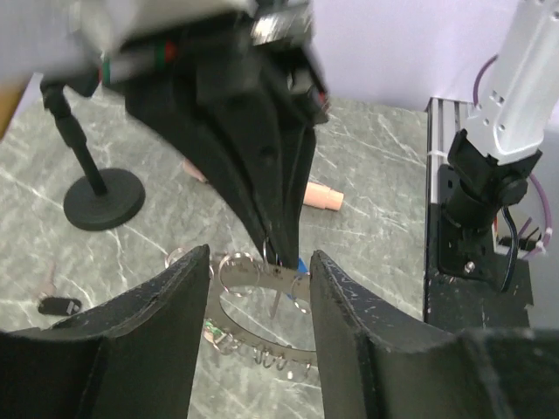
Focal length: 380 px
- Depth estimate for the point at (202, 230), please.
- ~511 millimetres
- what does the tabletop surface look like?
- It's grey with a mottled, stone-like pattern and lighter veins.
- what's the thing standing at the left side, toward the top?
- A black stand with a round base.
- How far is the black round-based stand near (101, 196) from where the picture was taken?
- ~522 millimetres
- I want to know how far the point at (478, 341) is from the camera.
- ~34 millimetres
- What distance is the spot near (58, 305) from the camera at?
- ~432 millimetres
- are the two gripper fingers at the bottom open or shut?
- Open, with a gap between them.
